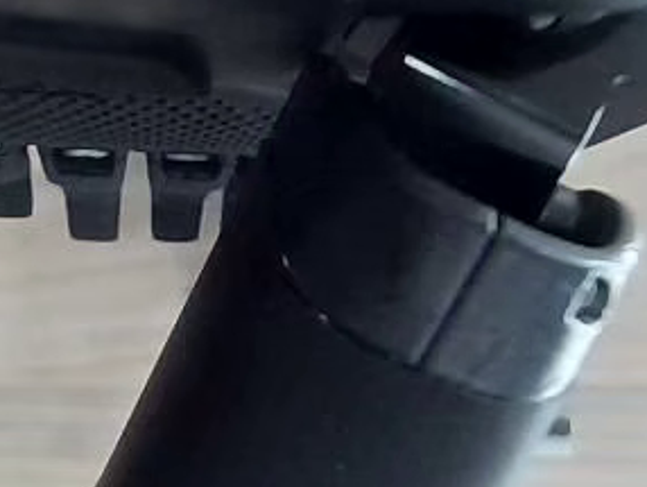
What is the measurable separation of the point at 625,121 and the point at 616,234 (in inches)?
0.69

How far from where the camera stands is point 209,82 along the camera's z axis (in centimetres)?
6.3

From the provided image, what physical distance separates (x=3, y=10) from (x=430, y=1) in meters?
0.03

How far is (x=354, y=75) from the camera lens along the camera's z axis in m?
0.06

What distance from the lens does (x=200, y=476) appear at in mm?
54

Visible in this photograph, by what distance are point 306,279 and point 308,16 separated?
0.063 ft

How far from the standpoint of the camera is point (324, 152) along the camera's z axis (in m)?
0.06

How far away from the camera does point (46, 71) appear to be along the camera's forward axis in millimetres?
61

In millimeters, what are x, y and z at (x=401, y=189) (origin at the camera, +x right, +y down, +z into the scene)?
(5, -4, 52)

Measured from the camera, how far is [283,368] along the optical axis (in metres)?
0.05

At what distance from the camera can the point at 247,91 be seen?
6.5cm

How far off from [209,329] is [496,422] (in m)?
0.02

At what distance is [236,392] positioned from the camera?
54 mm

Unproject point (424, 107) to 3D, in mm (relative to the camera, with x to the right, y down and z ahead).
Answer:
(7, -10, 57)

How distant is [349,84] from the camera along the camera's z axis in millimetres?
58

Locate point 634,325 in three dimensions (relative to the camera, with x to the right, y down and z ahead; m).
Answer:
(0.089, 0.025, 0.218)

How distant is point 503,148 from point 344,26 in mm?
15
